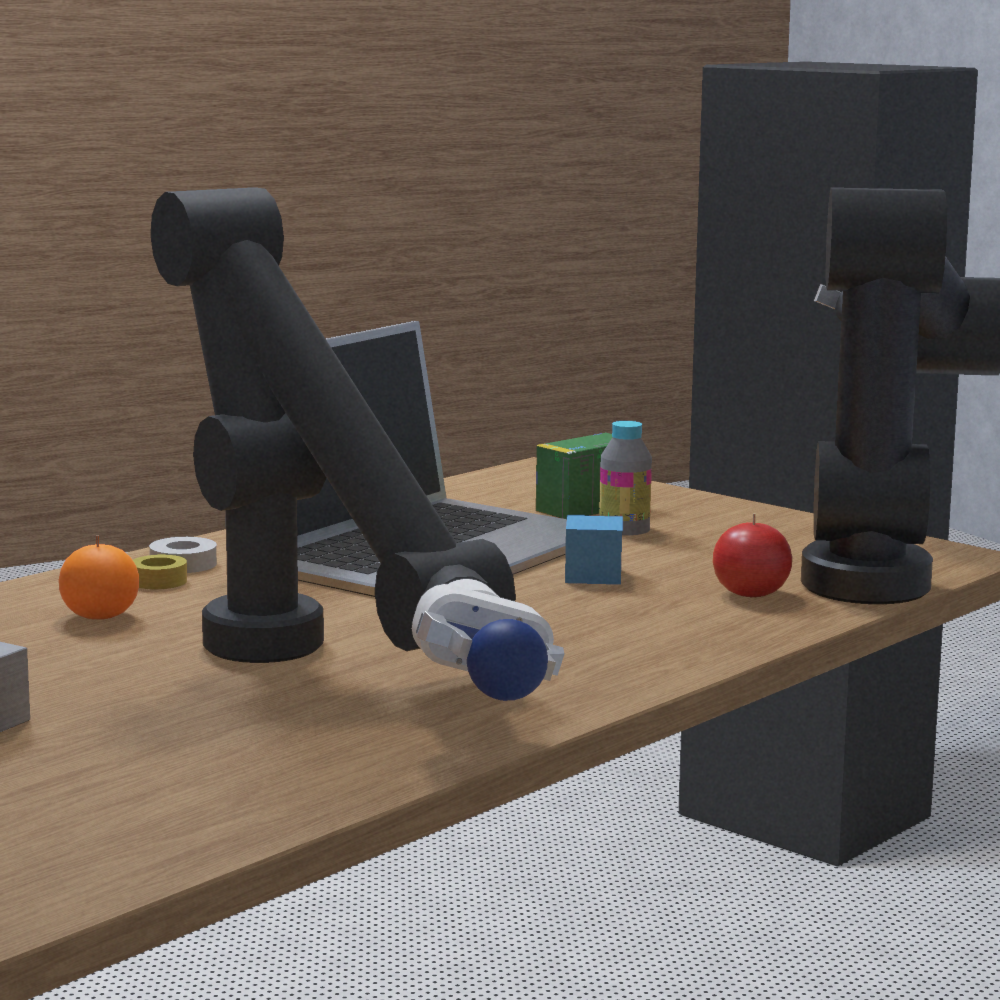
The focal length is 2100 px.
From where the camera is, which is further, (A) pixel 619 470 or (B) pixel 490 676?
(A) pixel 619 470

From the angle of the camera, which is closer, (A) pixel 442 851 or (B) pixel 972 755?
(A) pixel 442 851

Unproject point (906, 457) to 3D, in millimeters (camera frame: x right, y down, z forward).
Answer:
(368, -38, 1897)

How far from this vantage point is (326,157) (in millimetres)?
5171

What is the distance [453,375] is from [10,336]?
1.190 meters

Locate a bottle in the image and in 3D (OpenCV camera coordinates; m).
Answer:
[626, 478], at (0.128, -0.022, 2.114)

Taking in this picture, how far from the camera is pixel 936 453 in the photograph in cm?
333.0

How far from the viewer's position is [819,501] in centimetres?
189.1

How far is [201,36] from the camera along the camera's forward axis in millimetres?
4944

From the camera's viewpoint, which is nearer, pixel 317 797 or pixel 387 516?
pixel 317 797

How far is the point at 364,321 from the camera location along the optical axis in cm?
531.9

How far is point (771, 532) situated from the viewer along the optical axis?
1896 mm

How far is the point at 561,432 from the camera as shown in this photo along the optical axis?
569.1 centimetres

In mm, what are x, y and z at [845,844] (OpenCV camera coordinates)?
(547, 546, 3321)

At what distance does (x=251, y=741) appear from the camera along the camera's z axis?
5.036 feet

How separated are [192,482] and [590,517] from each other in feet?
10.819

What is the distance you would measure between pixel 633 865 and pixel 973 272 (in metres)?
2.465

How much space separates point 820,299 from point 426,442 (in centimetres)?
43.4
